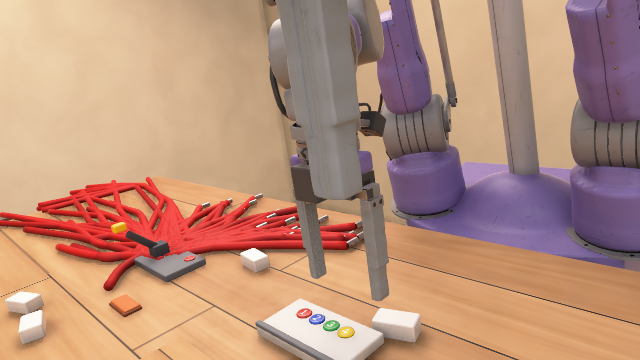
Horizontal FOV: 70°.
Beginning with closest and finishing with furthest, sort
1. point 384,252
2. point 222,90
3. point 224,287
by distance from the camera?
point 384,252 < point 224,287 < point 222,90

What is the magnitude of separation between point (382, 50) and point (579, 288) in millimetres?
373

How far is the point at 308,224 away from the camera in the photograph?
1.649ft

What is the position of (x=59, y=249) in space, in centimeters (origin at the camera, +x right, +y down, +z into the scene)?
(-53.9, 14.4, 93.9)

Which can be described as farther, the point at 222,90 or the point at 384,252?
the point at 222,90

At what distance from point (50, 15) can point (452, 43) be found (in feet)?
6.485

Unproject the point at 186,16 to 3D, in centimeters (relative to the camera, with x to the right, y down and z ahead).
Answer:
(-80.1, -98.2, 272.2)

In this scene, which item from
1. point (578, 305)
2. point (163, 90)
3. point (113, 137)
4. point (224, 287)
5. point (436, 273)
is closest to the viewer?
point (578, 305)

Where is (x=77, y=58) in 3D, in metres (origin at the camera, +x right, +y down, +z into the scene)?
(-1.249, -0.626, 2.335)

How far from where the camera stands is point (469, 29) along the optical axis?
2.121 meters

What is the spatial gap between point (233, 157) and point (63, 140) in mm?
1029

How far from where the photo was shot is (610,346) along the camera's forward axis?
0.449 m

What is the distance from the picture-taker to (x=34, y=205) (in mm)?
2263

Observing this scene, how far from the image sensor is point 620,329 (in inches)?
18.52

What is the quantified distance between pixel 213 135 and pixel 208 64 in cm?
44.6

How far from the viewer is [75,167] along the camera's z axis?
7.796 feet

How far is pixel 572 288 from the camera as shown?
554 millimetres

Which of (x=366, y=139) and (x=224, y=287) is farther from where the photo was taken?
(x=366, y=139)

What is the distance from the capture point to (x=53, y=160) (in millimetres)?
2302

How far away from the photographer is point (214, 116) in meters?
2.916

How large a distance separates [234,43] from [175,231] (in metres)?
2.292

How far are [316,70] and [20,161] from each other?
2474mm
